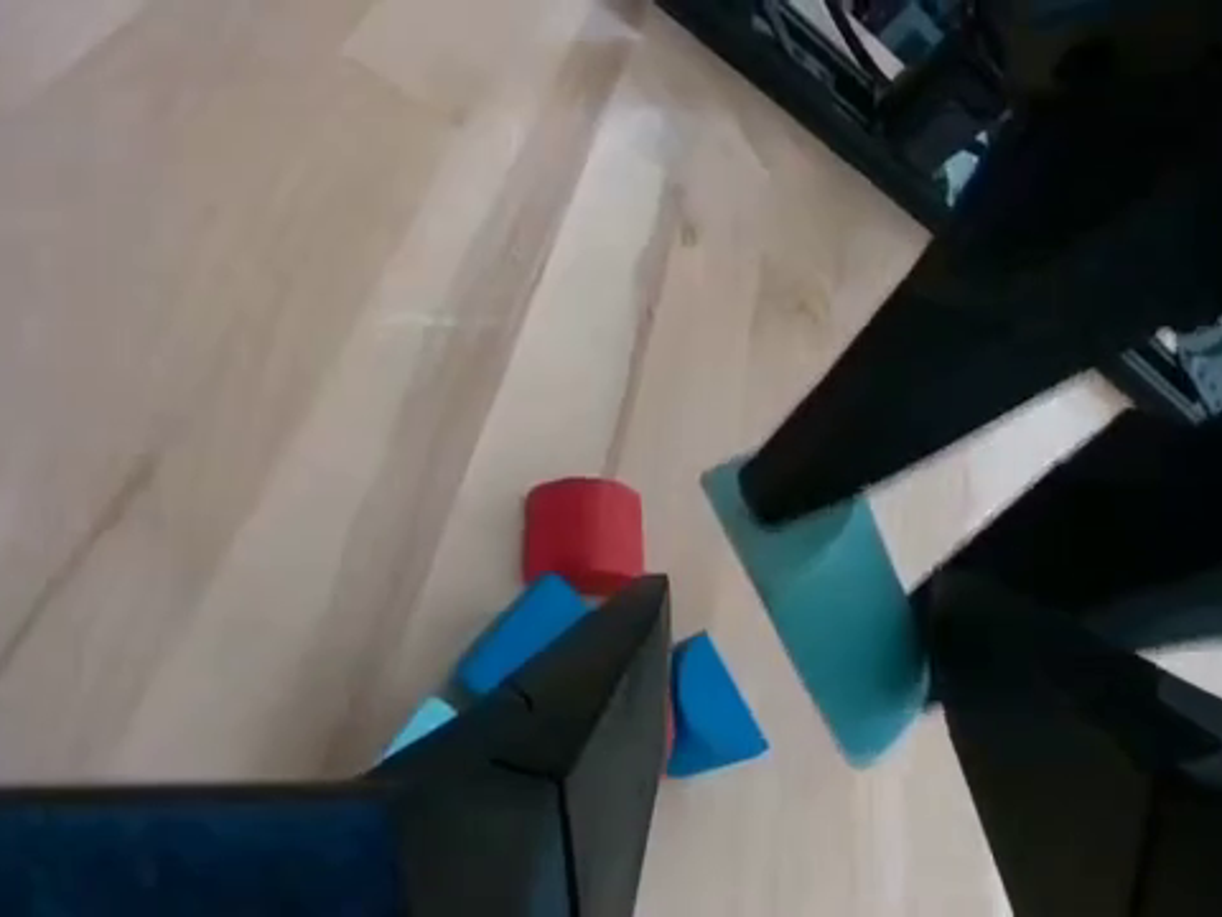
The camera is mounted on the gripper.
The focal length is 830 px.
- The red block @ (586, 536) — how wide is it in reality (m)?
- 0.034m
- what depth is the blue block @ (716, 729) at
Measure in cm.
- 22.5cm
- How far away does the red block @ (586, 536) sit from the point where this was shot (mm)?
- 240mm
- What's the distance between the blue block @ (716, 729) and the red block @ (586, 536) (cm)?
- 6.5cm
